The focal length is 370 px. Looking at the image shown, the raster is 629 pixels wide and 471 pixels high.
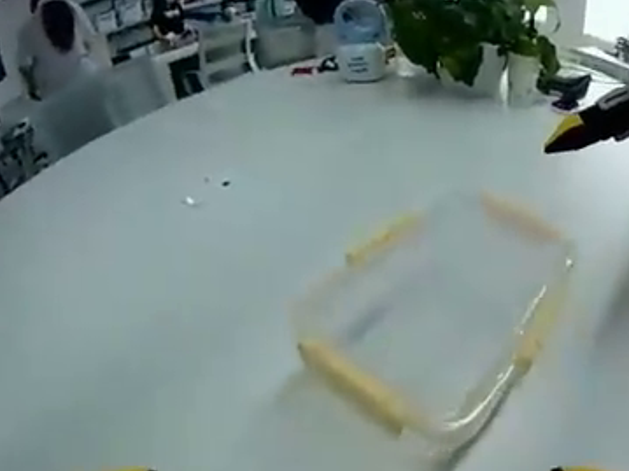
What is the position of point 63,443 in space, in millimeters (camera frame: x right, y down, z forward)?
(-198, 141, 200)

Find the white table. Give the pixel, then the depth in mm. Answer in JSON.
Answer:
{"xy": [132, 298], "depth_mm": 317}

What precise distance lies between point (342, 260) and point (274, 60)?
8.570ft

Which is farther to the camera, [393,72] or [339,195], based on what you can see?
[393,72]

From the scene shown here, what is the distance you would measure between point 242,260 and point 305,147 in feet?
0.81

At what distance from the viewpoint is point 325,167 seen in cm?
46.8

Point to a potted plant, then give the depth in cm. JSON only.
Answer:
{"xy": [475, 18], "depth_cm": 58.2}

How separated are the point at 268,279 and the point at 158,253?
0.14m

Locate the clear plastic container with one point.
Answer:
(435, 314)

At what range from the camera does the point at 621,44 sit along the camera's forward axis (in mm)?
2520

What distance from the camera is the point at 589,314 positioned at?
0.23 metres

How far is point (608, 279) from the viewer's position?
0.856 ft

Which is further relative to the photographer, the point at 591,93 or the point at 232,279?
the point at 591,93

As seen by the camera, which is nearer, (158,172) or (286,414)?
(286,414)

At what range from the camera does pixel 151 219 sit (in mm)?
428

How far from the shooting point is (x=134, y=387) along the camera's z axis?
237mm

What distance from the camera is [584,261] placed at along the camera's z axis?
0.928 ft

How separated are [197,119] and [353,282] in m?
0.61

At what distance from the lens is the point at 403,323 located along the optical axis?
0.837ft

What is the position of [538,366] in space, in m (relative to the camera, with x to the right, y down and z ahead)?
(0.152, 0.085, 0.207)
